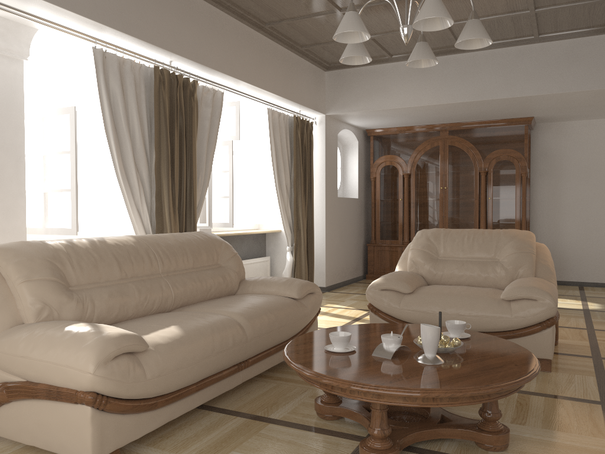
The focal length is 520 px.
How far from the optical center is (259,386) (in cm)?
313

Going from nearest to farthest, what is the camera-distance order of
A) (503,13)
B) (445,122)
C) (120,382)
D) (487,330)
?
1. (120,382)
2. (487,330)
3. (503,13)
4. (445,122)

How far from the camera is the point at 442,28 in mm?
2206

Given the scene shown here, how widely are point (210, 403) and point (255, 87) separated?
3.41m

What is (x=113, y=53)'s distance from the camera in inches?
150

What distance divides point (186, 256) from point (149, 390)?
1.31 metres

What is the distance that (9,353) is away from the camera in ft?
7.14

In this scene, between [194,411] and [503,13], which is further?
[503,13]

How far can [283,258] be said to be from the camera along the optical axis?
7.12 meters

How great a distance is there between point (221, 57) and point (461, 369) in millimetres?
3602

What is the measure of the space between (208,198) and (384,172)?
357 cm

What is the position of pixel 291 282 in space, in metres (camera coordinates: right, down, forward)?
(-0.08, 0.39, 3.68)

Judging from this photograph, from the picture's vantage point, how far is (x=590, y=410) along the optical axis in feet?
8.99

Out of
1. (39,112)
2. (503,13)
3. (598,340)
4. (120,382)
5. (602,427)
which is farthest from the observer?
(503,13)

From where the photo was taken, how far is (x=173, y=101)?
4290mm

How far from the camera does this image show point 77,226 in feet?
12.3

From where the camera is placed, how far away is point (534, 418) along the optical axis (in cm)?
263

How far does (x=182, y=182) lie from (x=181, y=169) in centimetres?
11

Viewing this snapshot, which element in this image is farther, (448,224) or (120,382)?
(448,224)

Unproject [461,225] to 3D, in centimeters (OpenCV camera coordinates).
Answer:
(227, -2, 746)

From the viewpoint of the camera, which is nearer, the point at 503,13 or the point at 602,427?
the point at 602,427

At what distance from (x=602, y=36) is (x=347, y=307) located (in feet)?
12.7

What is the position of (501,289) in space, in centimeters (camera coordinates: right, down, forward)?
(152, 48, 401)
